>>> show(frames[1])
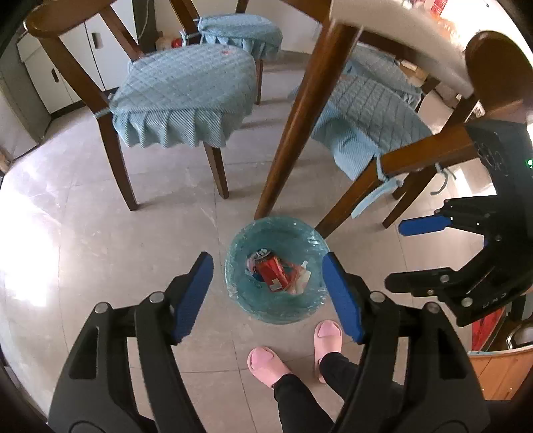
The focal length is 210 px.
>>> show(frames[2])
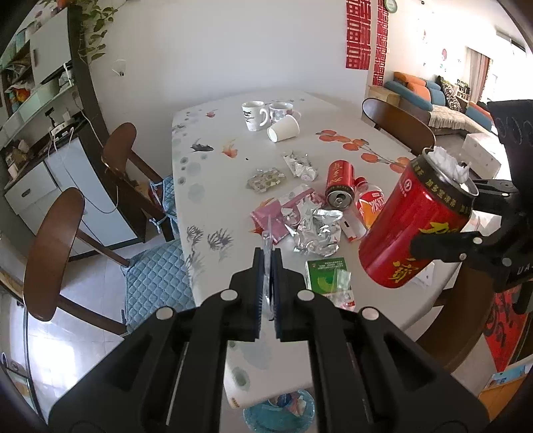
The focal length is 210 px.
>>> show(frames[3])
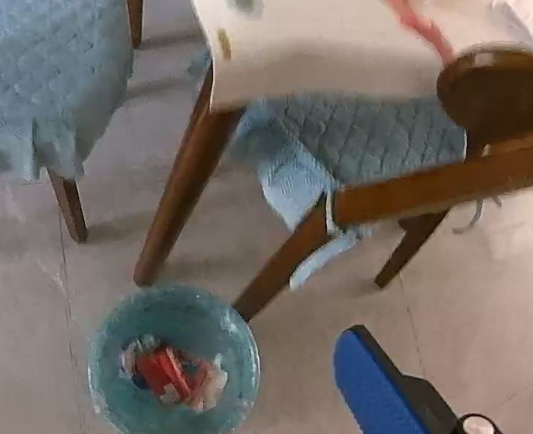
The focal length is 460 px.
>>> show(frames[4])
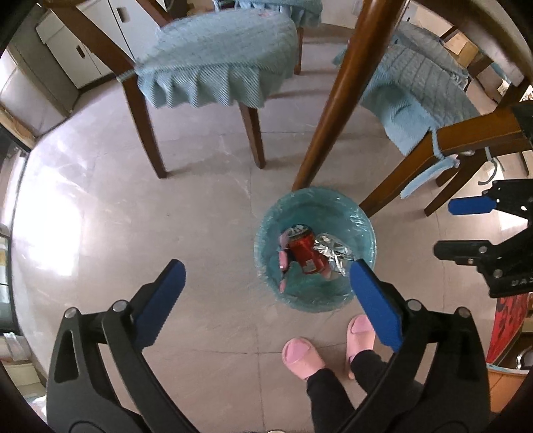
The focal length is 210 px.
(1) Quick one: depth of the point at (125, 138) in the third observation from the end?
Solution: Approx. 73.5 centimetres
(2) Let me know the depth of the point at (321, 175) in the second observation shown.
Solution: Approx. 51.3 centimetres
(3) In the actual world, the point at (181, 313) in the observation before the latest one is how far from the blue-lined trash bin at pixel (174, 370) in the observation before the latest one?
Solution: Approx. 9.9 centimetres
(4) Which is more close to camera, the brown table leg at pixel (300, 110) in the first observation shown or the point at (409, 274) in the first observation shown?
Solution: The point at (409, 274) in the first observation shown
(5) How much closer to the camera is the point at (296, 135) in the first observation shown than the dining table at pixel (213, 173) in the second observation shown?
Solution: 14.1 centimetres
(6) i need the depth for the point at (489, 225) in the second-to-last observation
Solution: Approx. 133.9 centimetres
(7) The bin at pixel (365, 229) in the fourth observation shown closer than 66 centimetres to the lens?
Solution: Yes
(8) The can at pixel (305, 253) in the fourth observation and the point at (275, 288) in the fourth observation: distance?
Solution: Approx. 15.4 centimetres
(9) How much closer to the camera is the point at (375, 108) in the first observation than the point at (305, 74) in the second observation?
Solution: 72.1 centimetres
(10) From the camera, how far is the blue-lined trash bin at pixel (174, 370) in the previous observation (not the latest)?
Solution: Approx. 70.4 centimetres
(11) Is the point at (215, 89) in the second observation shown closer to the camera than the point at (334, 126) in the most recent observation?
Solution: No
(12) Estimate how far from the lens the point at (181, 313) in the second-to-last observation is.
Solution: Approx. 69.6 centimetres
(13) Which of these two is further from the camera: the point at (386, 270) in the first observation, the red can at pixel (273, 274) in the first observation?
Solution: The point at (386, 270) in the first observation
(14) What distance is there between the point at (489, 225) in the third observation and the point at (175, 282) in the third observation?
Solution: Approx. 100.8 centimetres
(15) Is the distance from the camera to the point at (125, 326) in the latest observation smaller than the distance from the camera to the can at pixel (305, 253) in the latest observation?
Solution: Yes
